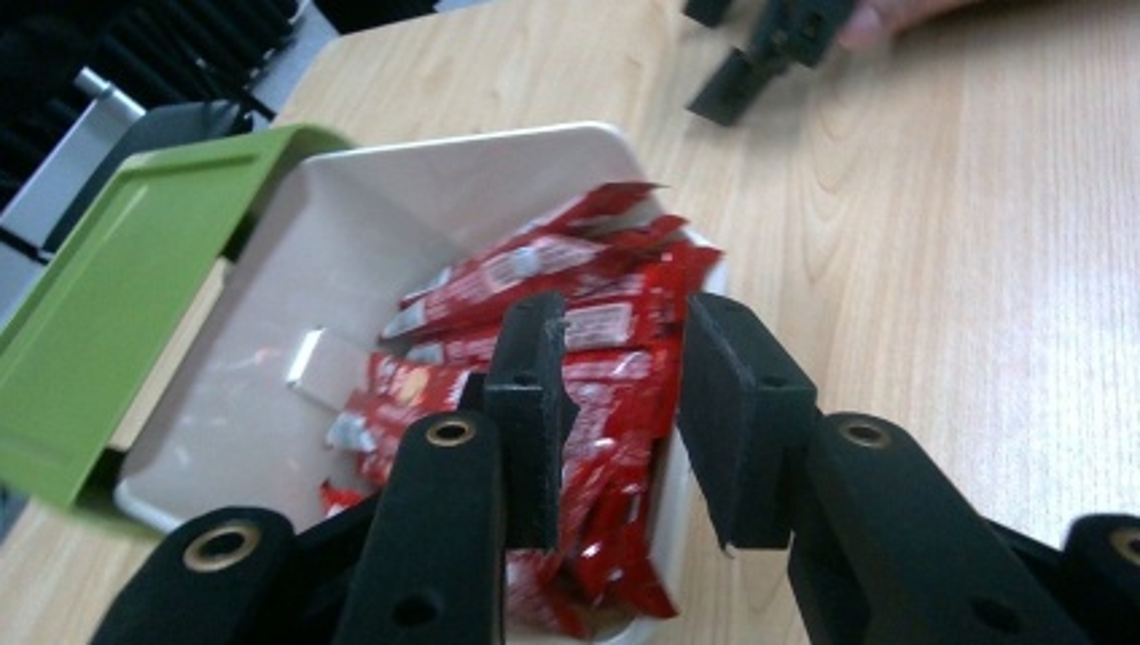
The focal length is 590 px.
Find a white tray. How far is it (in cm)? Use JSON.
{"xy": [334, 243], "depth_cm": 23.6}
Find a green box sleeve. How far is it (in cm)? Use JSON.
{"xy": [106, 323], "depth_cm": 20.5}
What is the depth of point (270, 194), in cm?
20.9
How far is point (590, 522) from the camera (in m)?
0.14
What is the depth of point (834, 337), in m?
0.23
